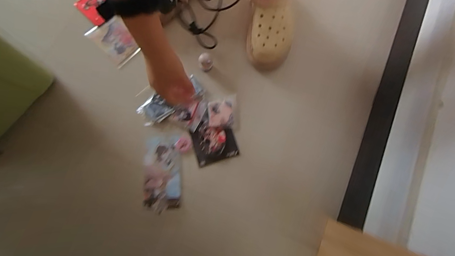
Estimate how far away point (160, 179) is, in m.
0.52
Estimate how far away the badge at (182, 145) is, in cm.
53.3
